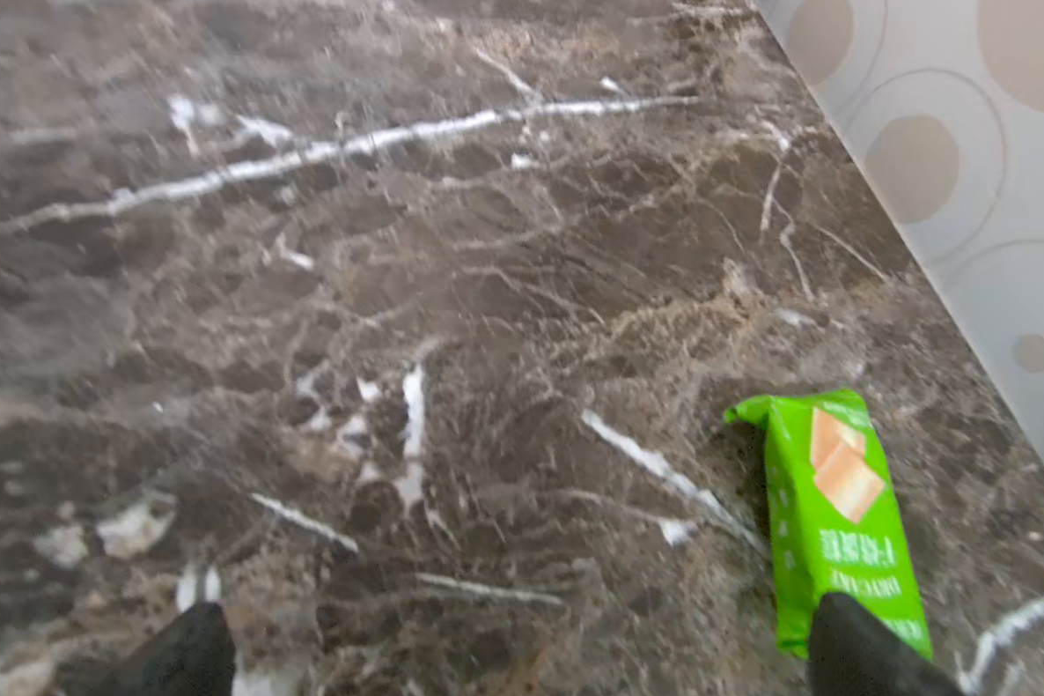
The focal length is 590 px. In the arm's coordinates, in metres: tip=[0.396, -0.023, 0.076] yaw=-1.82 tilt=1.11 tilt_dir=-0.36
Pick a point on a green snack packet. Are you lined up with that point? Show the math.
Green snack packet: at (833, 517)
Where the gripper would land, going straight down: (465, 674)
Error right in the image ≈ 0.097 m
Error up in the image ≈ 0.036 m
Image right, in the arm's axes = (cos(yaw), sin(yaw)) = (cos(-1.82), sin(-1.82)) = (-0.247, -0.969)
Image up, in the arm's axes = (-sin(yaw), cos(yaw)) = (0.969, -0.247)
Move = error right × image right + error up × image up = 0.097 × (-0.247, -0.969) + 0.036 × (0.969, -0.247) = (0.011, -0.103) m
New position = tip + move = (0.396, -0.023) + (0.011, -0.103) = (0.407, -0.126) m
Length of the move = √(0.011² + (-0.103)²) = 0.104 m
Lined up (within 0.02 m)? 0.104 ≥ 0.02, so no
